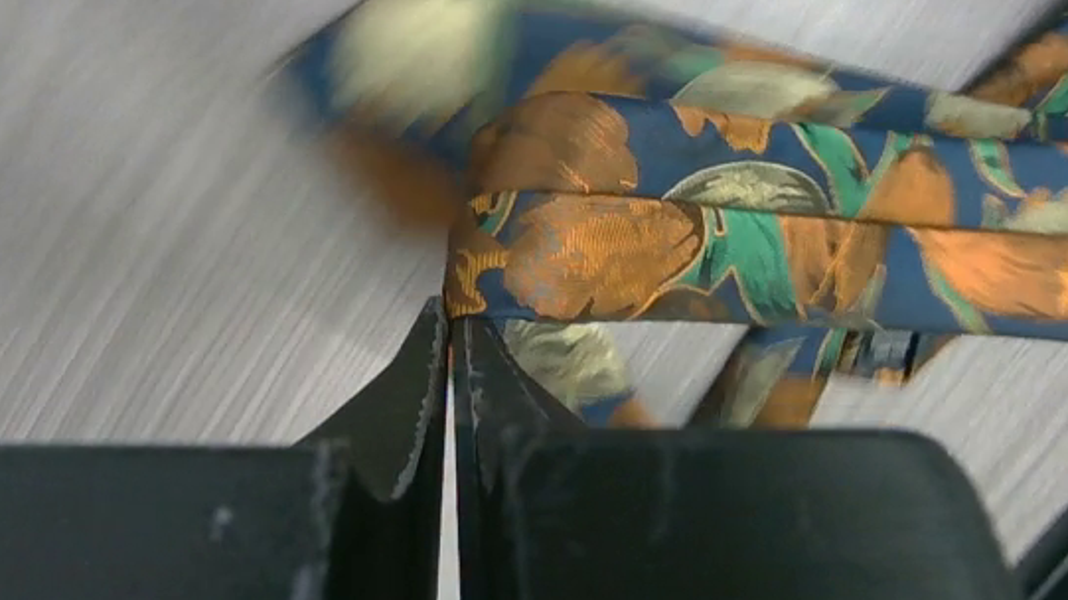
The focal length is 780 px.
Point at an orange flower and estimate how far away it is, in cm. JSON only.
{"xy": [593, 257], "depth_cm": 14.7}
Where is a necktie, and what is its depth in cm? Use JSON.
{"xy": [658, 168], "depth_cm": 15.4}
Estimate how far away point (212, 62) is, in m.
0.219
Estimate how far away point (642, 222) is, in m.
0.151
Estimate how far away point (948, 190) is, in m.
0.167
